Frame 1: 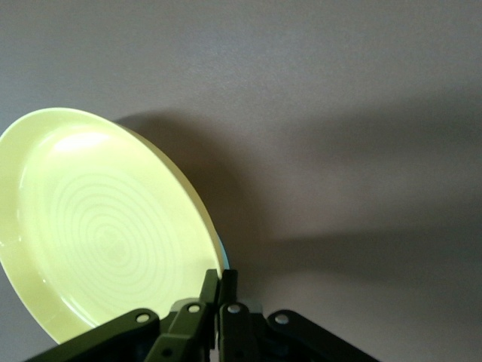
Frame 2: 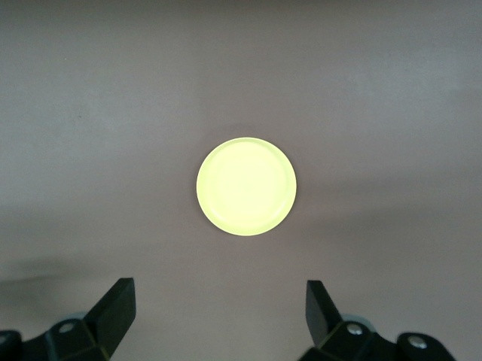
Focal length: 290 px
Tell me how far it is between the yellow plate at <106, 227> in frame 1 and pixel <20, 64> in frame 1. roughly 150 millimeters
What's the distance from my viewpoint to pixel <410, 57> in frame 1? 151 millimeters or so.
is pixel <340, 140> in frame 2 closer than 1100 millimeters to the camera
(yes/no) Yes.
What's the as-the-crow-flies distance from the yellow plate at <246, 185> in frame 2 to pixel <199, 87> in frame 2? I'd say 200 millimeters.
